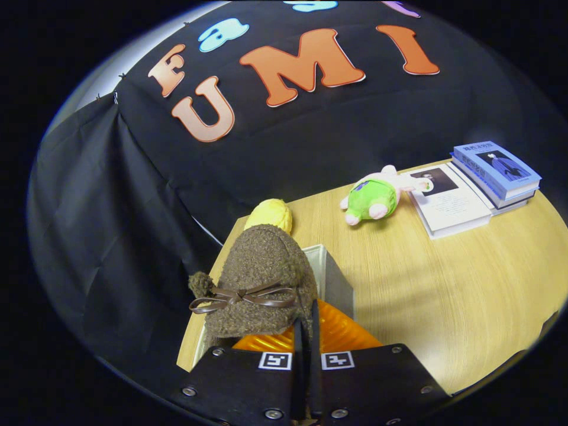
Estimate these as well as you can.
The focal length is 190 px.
**Question:** What is the distance between the camera and the wooden table @ [456, 295] (mm)? Roughly is fine. Tell me briefly.
**Answer:** It's roughly 208 mm from the lens.

**Question:** I need to know which is nearer the camera, the yellow plush @ [272, 213] or the green plush toy @ [379, 197]. Tell me briefly.
**Answer:** That would be the green plush toy.

**Question:** Camera distance of the spot at [302, 222] (mm)? Roughly is fine. Tell me briefly.
**Answer:** I'd say 615 mm.

